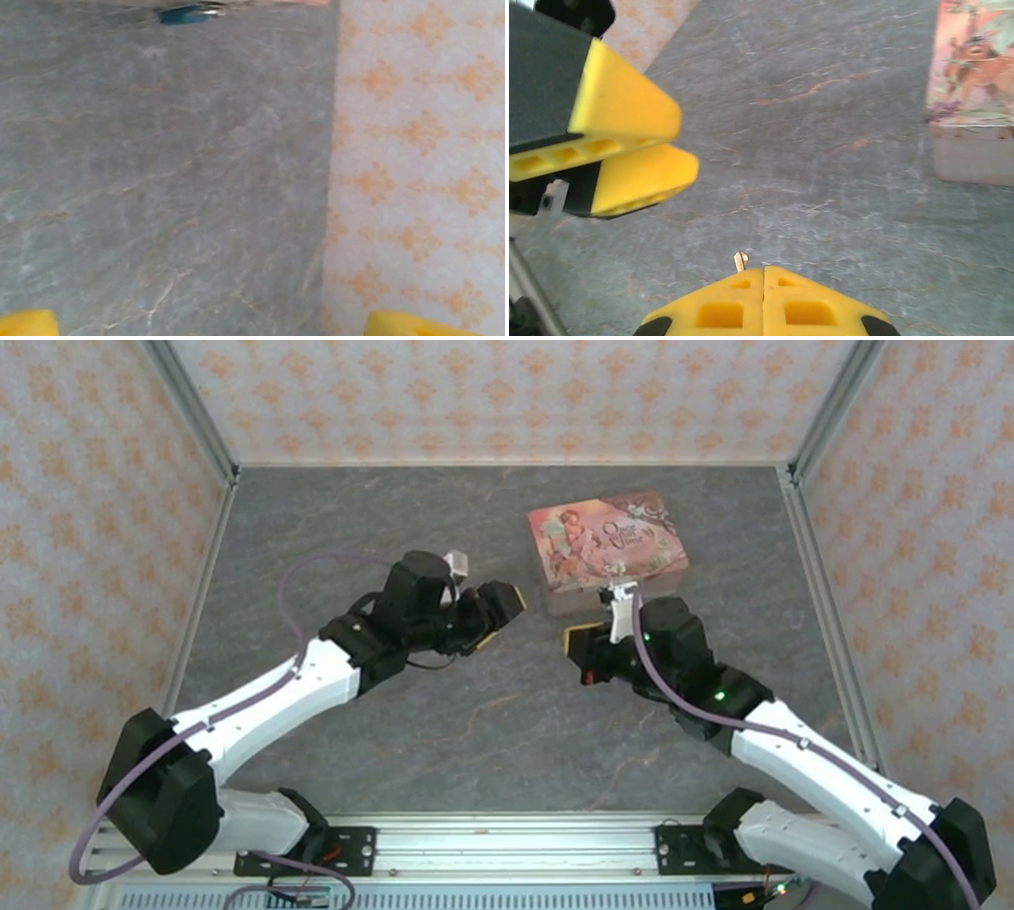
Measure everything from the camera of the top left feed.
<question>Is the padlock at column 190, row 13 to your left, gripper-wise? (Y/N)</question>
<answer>Y.</answer>
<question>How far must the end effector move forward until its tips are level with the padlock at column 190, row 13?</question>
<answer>Approximately 0.261 meters.</answer>
